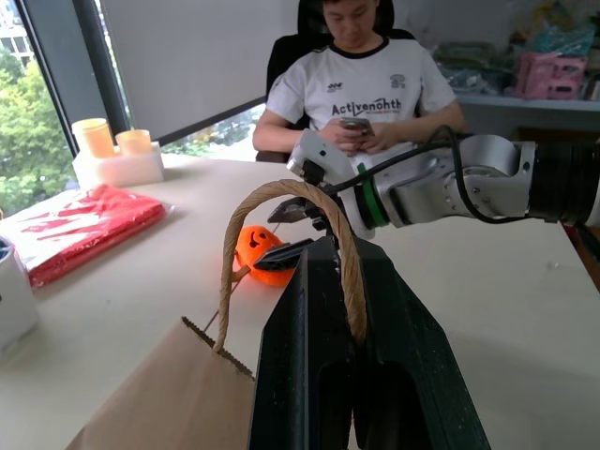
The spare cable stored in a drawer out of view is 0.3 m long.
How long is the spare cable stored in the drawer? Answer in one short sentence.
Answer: The spare cable is 0.3 m long.
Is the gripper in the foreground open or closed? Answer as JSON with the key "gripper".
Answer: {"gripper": "closed"}
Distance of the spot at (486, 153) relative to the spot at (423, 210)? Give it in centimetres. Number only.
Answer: 6.9
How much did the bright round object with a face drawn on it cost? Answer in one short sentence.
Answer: I can't tell its price from the photo.
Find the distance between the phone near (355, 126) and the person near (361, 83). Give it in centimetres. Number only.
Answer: 20.5
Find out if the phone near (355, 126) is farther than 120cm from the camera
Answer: no
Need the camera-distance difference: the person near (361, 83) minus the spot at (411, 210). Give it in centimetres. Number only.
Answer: 72.4
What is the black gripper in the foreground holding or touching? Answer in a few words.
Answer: A paper bag's twisted handle
